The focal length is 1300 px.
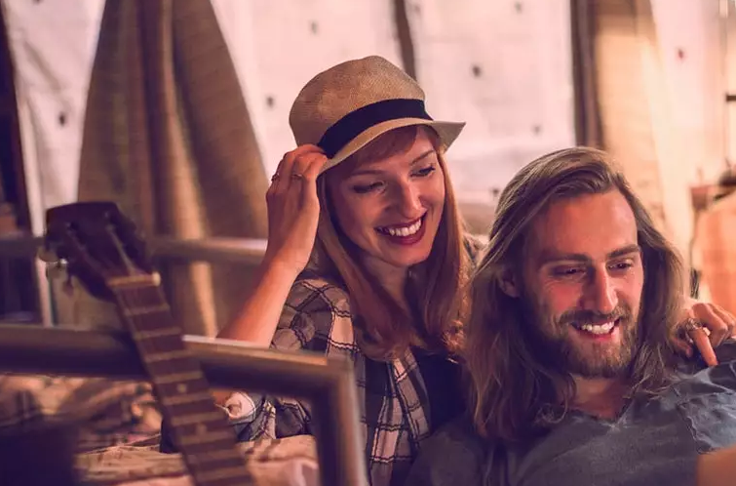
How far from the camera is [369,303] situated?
1.86m

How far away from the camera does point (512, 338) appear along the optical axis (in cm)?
169

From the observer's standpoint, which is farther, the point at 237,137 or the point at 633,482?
the point at 237,137

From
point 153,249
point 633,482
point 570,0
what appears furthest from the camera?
point 570,0

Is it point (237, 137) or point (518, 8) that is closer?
point (237, 137)

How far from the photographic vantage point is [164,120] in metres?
2.59

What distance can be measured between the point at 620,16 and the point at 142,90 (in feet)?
3.68

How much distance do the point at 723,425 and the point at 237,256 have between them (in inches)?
43.9

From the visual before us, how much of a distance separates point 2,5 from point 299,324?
1.38 m

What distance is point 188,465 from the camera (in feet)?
1.76

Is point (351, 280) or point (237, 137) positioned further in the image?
point (237, 137)

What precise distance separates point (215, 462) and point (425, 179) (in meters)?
1.37

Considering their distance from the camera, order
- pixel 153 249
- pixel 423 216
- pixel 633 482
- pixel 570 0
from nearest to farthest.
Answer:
pixel 633 482 < pixel 423 216 < pixel 153 249 < pixel 570 0

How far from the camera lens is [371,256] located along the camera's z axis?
74.9 inches

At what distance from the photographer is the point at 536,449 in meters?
1.60

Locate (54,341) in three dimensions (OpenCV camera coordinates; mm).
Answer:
(-124, 39, 518)

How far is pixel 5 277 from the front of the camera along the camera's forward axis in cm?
281

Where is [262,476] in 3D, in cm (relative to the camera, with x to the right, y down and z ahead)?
(-9, 19, 107)

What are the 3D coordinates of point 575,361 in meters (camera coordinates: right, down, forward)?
(0.27, 0.15, 1.68)

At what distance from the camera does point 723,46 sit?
328cm

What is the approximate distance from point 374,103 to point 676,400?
24.2 inches

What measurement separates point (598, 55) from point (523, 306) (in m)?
1.39

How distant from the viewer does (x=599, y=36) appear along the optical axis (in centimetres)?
299
